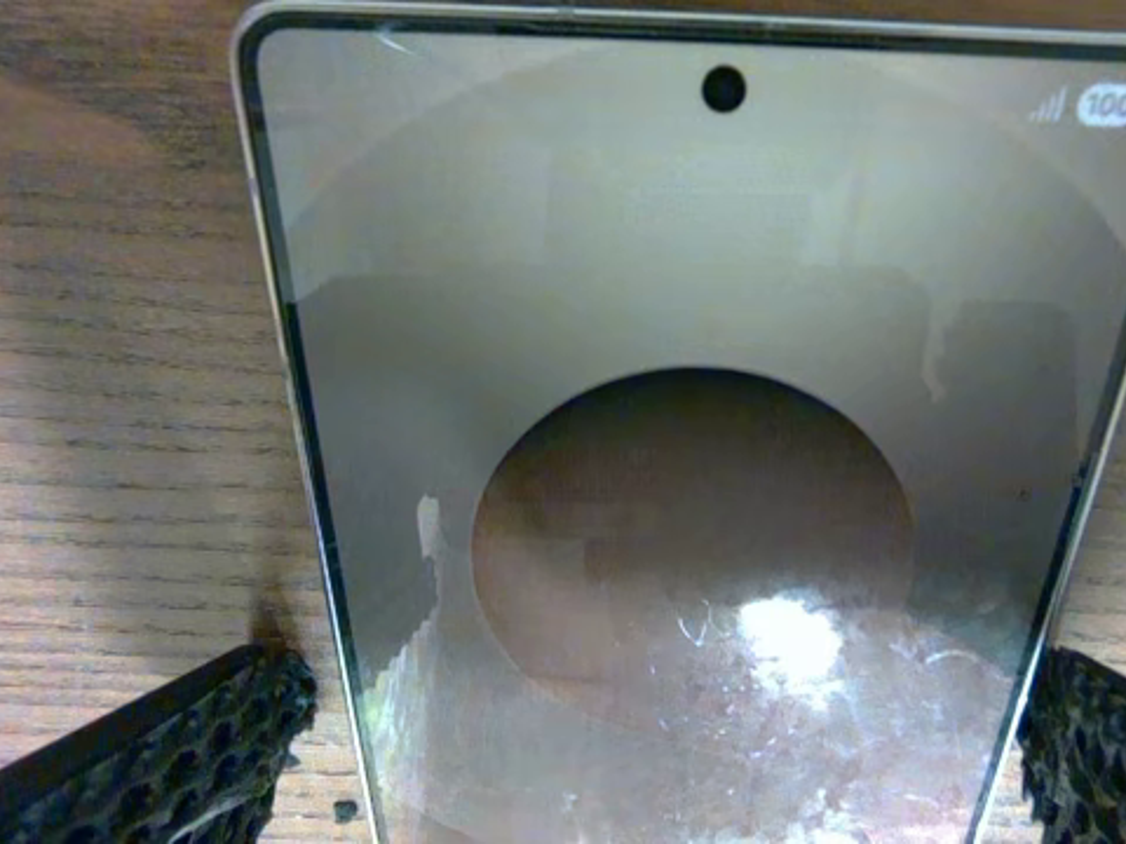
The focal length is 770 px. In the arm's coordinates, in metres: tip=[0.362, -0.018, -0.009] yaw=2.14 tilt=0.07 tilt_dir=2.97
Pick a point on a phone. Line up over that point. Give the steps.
Phone: pixel (716, 266)
Where the gripper would land: (655, 691)
Error right in the image ≈ 0.005 m
Error up in the image ≈ 0.054 m
Image right, in the arm's axes = (cos(yaw), sin(yaw)) = (cos(2.14), sin(2.14)) = (-0.539, 0.842)
Image up, in the arm's axes = (-sin(yaw), cos(yaw)) = (-0.842, -0.539)
Move = error right · image right + error up · image up = 0.005 · (-0.539, 0.842) + 0.054 · (-0.842, -0.539) = (-0.048, -0.025) m
Goal = tip + move = (0.362, -0.018) + (-0.048, -0.025) = (0.314, -0.043) m
Length of the move = √((-0.048)² + (-0.025)²) = 0.054 m
Lined up already (within 0.02 m)? 0.054 ≥ 0.02, so no
